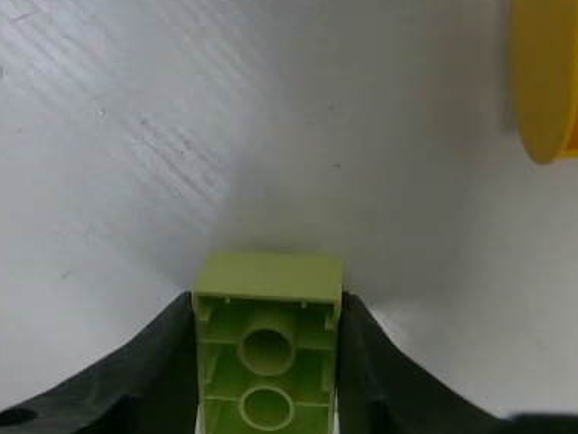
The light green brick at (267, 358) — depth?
That's 13.4 centimeters.
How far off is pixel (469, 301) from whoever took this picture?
It's about 14.6 centimeters away.
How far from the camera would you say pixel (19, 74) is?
13.6 centimeters.
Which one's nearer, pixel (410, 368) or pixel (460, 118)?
pixel (410, 368)
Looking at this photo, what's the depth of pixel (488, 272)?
14.2 centimeters, roughly.
